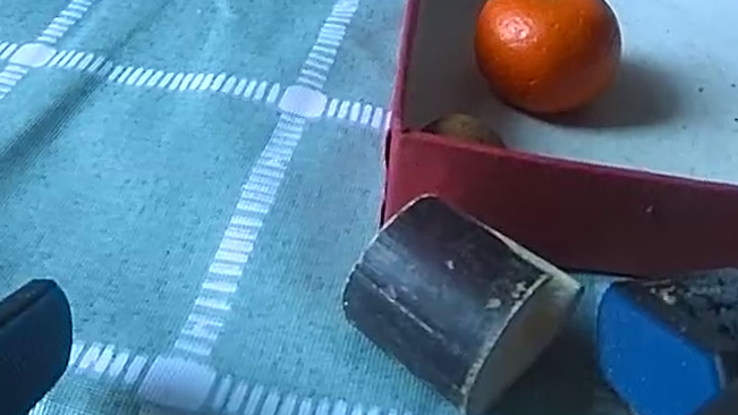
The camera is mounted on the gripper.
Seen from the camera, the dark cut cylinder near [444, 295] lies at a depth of 14.9 cm.
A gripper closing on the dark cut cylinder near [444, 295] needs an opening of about 3.9 cm.
